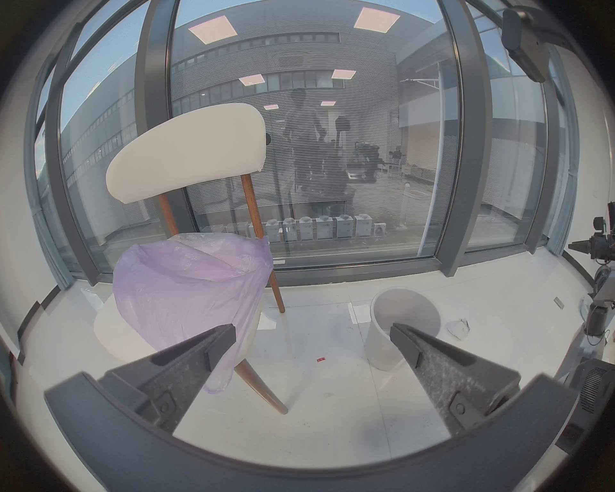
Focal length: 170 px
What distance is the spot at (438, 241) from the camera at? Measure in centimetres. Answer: Its depth is about 86.7 cm.
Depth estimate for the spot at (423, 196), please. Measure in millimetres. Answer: Its depth is about 751 mm.
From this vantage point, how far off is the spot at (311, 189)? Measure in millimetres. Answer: That's 721 mm.
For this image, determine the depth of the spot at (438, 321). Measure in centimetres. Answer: Looks like 37.5 cm.
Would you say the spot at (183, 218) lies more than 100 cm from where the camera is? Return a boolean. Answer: false
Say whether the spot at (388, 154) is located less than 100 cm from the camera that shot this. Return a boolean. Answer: true
